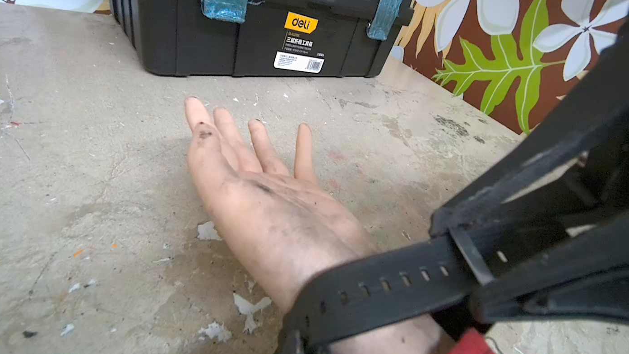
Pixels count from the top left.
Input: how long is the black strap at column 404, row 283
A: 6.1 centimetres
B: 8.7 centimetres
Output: A
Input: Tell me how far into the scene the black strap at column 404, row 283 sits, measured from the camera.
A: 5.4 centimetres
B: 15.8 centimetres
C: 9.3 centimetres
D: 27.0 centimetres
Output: C
